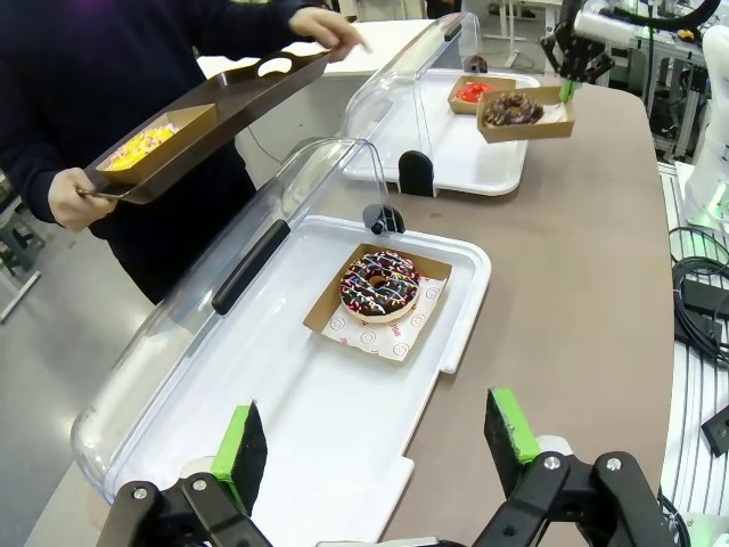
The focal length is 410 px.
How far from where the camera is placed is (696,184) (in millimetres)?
678

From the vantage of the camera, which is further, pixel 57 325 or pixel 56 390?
pixel 57 325

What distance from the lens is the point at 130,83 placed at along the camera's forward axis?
0.506 metres

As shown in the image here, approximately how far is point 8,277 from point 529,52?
462.7cm

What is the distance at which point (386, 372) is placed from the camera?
43.7cm

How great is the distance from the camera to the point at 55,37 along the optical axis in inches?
15.26

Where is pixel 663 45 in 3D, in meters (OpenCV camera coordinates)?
(1.481, -1.154, 1.397)

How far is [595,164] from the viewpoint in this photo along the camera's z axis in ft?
2.017

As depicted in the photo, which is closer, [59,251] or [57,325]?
[57,325]

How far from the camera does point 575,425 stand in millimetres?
361

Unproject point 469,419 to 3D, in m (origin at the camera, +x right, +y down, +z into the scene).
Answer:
(0.108, 0.142, 0.391)

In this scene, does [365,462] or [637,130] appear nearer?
[365,462]

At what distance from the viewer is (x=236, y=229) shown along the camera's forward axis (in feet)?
1.202

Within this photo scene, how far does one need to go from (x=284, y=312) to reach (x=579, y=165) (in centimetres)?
53.5

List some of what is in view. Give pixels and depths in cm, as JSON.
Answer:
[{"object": "chocolate sprinkle donut", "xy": [379, 286], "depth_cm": 47.6}]

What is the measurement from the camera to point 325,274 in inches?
21.43

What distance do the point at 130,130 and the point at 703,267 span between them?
102.0cm

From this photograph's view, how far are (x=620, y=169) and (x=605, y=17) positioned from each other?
0.965ft
